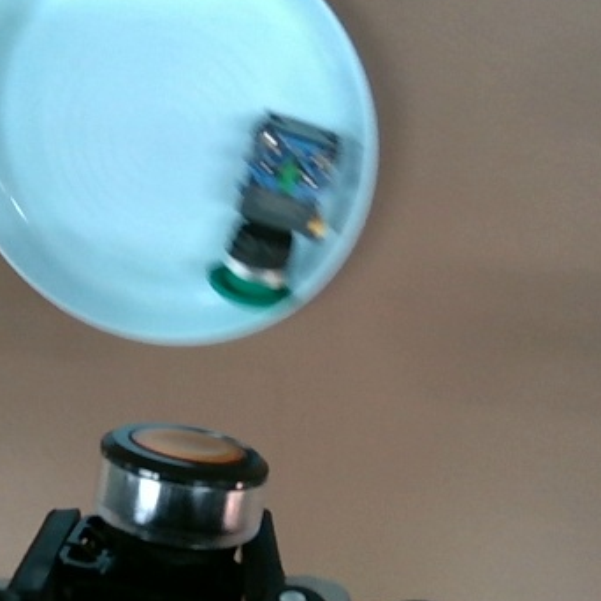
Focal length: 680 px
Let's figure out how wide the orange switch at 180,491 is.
About 3.2 cm, judging by the image.

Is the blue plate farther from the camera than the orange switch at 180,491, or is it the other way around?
The blue plate is the more distant one.

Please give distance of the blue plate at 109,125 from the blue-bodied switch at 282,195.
I'd say 8.7 cm.

